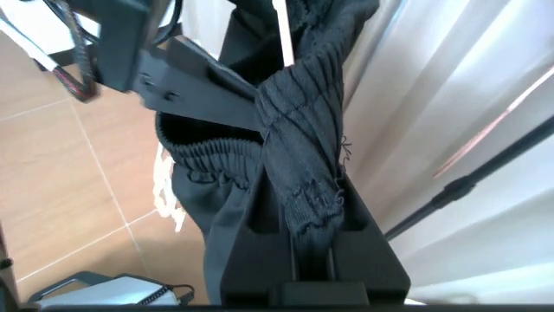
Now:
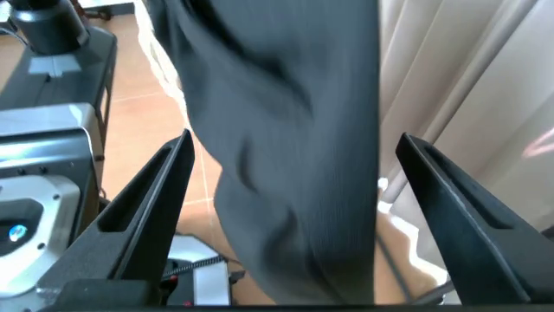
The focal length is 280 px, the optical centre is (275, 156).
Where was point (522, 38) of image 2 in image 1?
[393, 37]
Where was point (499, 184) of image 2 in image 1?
[393, 154]
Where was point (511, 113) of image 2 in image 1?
[392, 96]
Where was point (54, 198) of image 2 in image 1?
out of view
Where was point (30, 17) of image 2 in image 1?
out of view
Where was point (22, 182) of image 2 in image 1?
out of view
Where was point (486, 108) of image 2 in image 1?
[374, 94]
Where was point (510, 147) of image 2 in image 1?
[395, 124]
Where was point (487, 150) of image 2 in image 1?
[379, 126]
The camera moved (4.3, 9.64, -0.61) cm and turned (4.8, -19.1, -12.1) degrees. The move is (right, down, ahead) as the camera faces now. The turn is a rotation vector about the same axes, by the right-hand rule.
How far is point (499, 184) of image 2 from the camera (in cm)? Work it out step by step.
Same point in image 1: (393, 154)
Lens distortion: small
Without the rotation = (393, 154) rotated by (-4.8, 19.1, 12.1) degrees = (522, 222)
Shift in y = 222 - 184 = 38 px
Pixels from centre = 222 - 156 = 66 px
Depth = (focal length * move down - pixels from centre * move ahead) / shift = (280 * 9.64 - 66 * (-0.61)) / 38 = (2699.2 - (-40.26)) / 38 = 2739.46 / 38 = 72.1 cm
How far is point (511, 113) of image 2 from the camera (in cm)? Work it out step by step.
Same point in image 1: (392, 96)
Lens distortion: small
Without the rotation = (392, 96) rotated by (-4.8, 19.1, 12.1) degrees = (533, 152)
Shift in y = 152 - 113 = 39 px
Pixels from centre = 152 - 156 = -4 px
Depth = (focal length * move down - pixels from centre * move ahead) / shift = (280 * 9.64 - (-4) * (-0.61)) / 39 = (2699.2 - 2.44) / 39 = 2696.76 / 39 = 69.1 cm
